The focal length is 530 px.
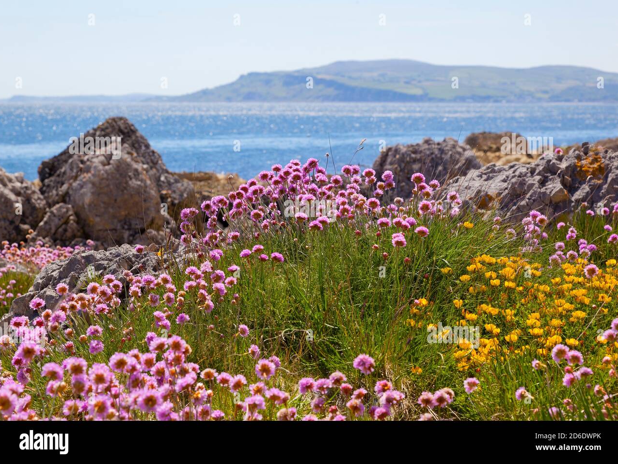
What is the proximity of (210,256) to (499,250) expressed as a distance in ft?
10.2

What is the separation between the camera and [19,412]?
278 centimetres

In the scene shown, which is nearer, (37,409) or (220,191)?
(37,409)

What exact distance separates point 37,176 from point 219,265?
39.0m

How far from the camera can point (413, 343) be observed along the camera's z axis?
412 cm

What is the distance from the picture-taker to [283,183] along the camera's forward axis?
571 centimetres

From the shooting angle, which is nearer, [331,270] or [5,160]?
[331,270]

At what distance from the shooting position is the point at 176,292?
4.89m

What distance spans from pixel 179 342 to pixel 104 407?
0.47 metres

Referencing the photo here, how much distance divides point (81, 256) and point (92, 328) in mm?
2482

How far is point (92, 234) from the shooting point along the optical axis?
11754mm

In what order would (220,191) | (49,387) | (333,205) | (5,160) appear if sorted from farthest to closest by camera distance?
(5,160)
(220,191)
(333,205)
(49,387)

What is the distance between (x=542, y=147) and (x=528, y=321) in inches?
585

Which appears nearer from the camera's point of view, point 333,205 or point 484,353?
point 484,353

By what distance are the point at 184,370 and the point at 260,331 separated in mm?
1563

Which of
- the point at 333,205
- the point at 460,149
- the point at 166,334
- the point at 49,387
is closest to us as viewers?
the point at 49,387

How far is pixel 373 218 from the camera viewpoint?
20.1ft

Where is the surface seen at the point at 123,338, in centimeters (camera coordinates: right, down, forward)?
(-142, 81, 402)

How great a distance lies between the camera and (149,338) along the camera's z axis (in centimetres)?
337

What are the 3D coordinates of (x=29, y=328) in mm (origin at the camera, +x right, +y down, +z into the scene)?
(-2238, 775, 4216)

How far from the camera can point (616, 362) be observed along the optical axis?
3.53 meters

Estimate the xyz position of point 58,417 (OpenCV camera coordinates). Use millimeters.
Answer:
(-1694, 1254, 3557)

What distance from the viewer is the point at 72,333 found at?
4129 mm
